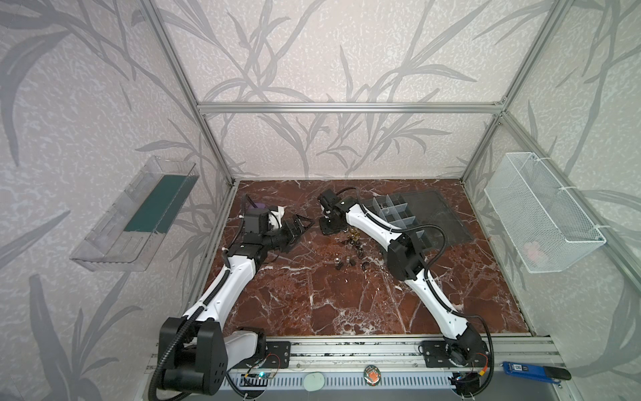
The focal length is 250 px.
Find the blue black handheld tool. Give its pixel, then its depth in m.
(548, 374), 0.743 m
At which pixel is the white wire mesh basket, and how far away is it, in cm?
(547, 238), 77.6 cm
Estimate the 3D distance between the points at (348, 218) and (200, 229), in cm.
66.1
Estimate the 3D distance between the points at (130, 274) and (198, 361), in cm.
45.5
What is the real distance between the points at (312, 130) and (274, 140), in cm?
18.1
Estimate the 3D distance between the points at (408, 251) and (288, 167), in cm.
76.8
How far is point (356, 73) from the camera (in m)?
0.894
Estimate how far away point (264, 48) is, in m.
0.828
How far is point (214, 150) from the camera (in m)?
1.098
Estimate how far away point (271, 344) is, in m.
0.764
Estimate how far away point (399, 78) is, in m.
0.907
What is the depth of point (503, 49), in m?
0.833
